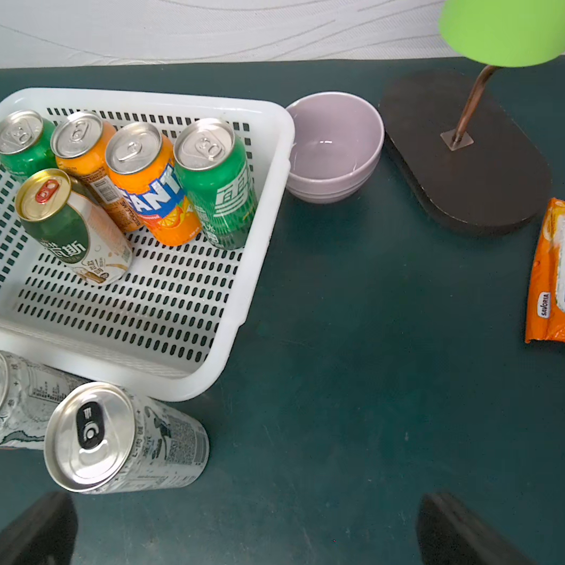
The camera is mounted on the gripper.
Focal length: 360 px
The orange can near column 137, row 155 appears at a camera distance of 12.7 inches.
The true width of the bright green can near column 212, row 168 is 2.4 inches.
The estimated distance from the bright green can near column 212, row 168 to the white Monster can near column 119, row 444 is 8.3 inches.
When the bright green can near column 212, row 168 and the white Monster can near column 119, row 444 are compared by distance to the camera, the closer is the white Monster can.
